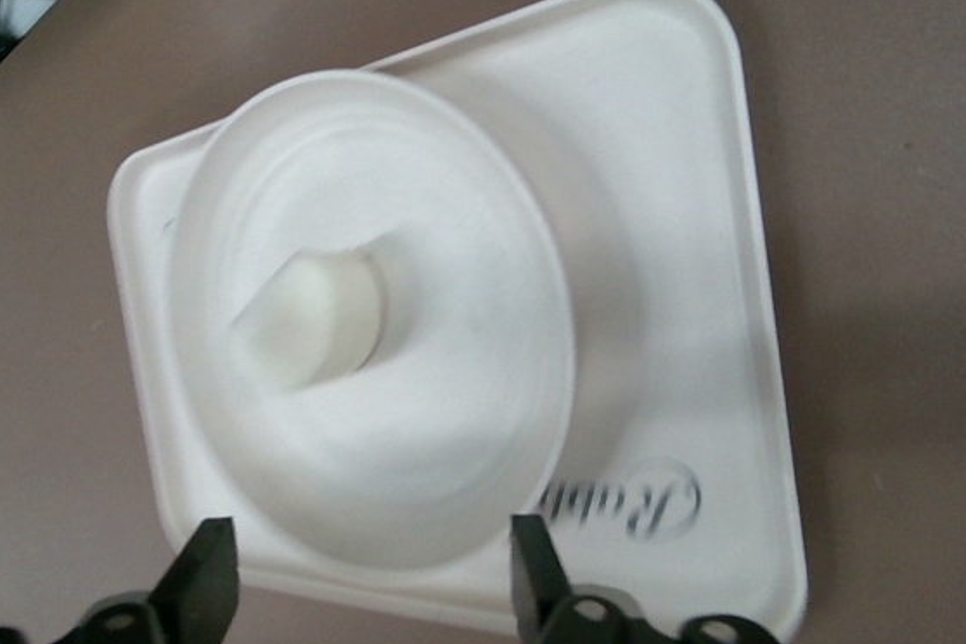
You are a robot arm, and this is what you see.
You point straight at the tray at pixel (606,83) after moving 7 cm to the right and 12 cm up.
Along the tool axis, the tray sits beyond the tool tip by 7 cm.
